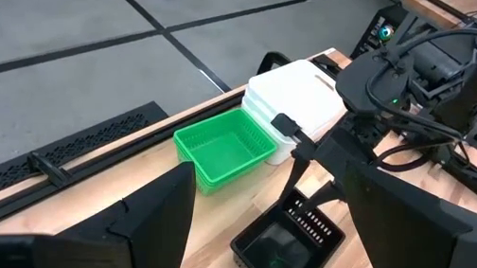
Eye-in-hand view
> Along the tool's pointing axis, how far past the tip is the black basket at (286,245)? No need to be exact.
298 mm
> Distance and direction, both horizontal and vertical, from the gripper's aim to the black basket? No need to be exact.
61 mm right, 301 mm down
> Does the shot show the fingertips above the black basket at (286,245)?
yes
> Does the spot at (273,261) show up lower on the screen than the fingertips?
yes
